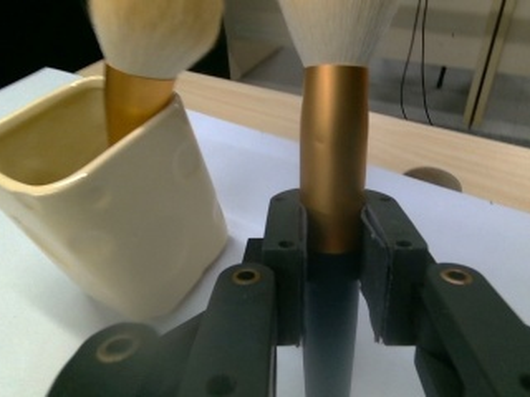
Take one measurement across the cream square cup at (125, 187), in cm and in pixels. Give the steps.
Actual size ≈ 12.4 cm
Edges: (38, 101), (205, 267)
Size in pixels = √((205 − 38)² + (267 − 101)²) = 235 px
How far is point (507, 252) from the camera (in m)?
0.216
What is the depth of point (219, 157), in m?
0.313
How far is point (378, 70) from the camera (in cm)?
179.4
